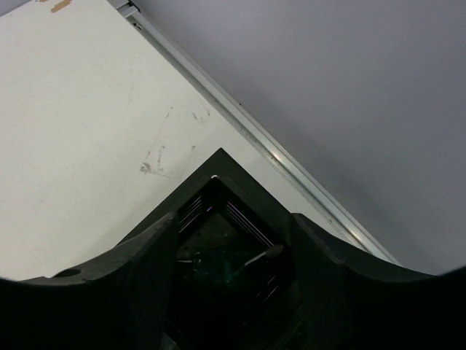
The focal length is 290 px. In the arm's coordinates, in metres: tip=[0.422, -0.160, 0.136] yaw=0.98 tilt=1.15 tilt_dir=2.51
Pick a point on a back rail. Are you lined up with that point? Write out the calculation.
Back rail: pixel (291, 171)
Where the gripper would land if lowered vertically: (223, 242)
Gap right in the picture: about 0.083 m
Gap up in the picture: about 0.086 m
Picture right, in the arm's axes = (cos(yaw), sin(yaw)) = (cos(0.98), sin(0.98)) = (0.557, 0.830)
Picture up, in the arm's axes = (-sin(yaw), cos(yaw)) = (-0.830, 0.557)
Move = gap right * picture right + gap up * picture up = 0.083 * (0.557, 0.830) + 0.086 * (-0.830, 0.557) = (-0.025, 0.117) m
New position = tip + move = (0.422, -0.160) + (-0.025, 0.117) = (0.397, -0.043) m
Distance to move = sqrt((-0.025)^2 + 0.117^2) = 0.120 m
Lined up (within 0.02 m)? 0.120 >= 0.02, so no
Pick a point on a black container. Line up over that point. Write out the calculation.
Black container: pixel (218, 171)
Where the gripper would land if lowered vertically: (223, 242)
Gap right in the picture: about -0.007 m
Gap up in the picture: about 0.034 m
Picture right, in the arm's axes = (cos(yaw), sin(yaw)) = (cos(0.98), sin(0.98)) = (0.557, 0.830)
Picture up, in the arm's axes = (-sin(yaw), cos(yaw)) = (-0.830, 0.557)
Move = gap right * picture right + gap up * picture up = -0.007 * (0.557, 0.830) + 0.034 * (-0.830, 0.557) = (-0.032, 0.013) m
New position = tip + move = (0.422, -0.160) + (-0.032, 0.013) = (0.390, -0.147) m
Distance to move = sqrt((-0.032)^2 + 0.013^2) = 0.035 m
Lined up before the move (within 0.02 m)? 0.035 >= 0.02, so no
